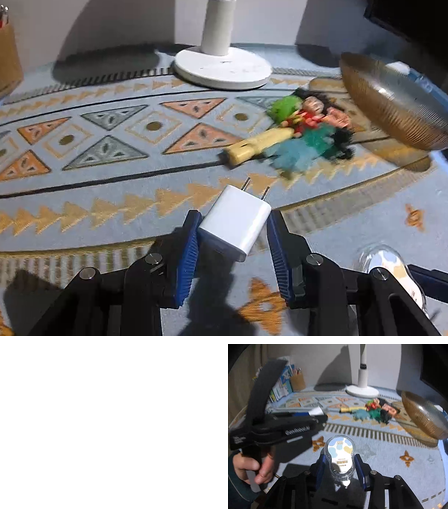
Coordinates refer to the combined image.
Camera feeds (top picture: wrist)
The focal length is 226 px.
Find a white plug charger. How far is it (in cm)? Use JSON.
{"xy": [234, 224], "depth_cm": 10.1}
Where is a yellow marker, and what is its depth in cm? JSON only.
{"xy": [245, 151], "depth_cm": 19.7}
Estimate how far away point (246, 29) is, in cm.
40.5
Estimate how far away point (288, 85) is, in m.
0.349
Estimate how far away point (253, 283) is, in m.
0.130
